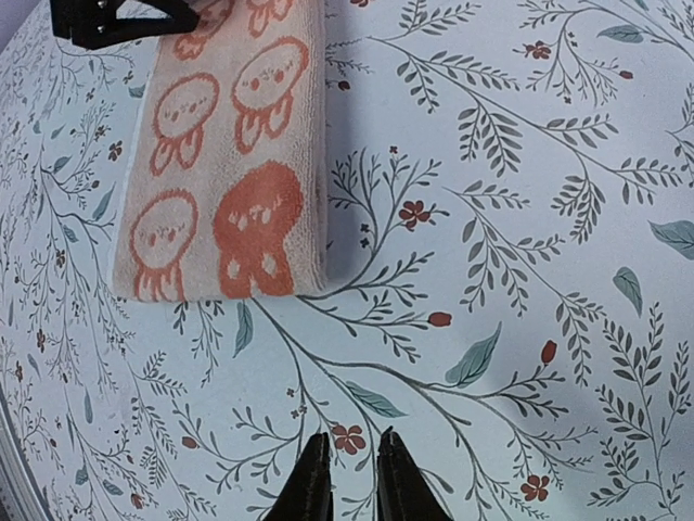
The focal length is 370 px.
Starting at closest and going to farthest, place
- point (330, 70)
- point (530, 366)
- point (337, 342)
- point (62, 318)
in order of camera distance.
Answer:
1. point (530, 366)
2. point (337, 342)
3. point (330, 70)
4. point (62, 318)

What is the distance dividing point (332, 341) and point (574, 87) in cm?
17.3

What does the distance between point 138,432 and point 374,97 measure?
239 mm

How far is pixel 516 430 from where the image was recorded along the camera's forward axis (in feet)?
0.447

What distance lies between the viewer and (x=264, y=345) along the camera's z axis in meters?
0.172

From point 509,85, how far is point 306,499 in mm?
185

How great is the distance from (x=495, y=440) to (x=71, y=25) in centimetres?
33.0

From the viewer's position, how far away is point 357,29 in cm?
18.4

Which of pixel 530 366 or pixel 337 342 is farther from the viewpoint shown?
pixel 337 342

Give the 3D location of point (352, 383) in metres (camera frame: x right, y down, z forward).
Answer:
(0.002, 0.056, 0.158)

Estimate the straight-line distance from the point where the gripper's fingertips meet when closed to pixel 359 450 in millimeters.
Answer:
69

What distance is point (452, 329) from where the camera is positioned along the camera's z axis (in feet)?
0.493

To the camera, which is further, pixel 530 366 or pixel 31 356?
pixel 31 356

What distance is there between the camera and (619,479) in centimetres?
11.7

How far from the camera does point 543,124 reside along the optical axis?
151 millimetres

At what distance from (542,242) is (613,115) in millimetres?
79

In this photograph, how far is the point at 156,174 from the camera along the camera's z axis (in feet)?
0.709

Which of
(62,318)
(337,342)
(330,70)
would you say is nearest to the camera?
(337,342)

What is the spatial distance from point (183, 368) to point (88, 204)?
0.150 metres

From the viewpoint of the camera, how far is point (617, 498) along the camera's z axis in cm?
11.6

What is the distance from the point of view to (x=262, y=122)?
0.187 m

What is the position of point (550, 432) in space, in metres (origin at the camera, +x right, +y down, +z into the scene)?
(0.087, 0.076, 0.132)

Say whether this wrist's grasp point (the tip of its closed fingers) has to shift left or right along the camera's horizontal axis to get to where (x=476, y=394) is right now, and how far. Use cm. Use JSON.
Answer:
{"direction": "right", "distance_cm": 5.3}

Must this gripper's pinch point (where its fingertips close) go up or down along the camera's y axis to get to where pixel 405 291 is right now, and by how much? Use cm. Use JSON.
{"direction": "up", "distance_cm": 3.8}

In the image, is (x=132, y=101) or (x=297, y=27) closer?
(x=297, y=27)

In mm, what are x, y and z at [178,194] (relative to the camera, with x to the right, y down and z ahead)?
(-105, -39, 210)

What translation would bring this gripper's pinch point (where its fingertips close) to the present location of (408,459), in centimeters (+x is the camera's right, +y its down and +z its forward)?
(2.5, 3.7, 5.3)
